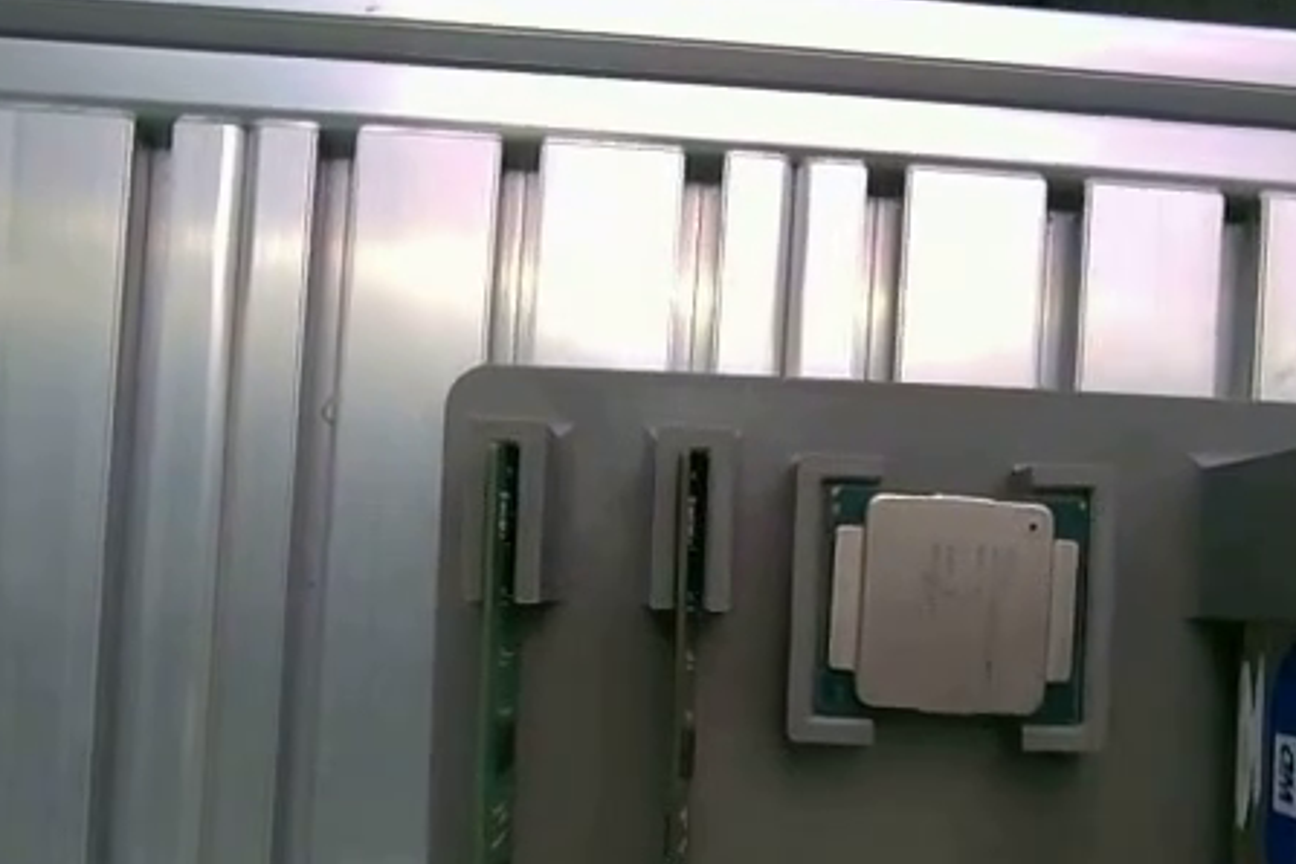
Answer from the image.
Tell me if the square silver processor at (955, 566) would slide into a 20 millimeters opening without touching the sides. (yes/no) No.
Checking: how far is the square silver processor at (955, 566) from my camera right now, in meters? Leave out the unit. 0.227
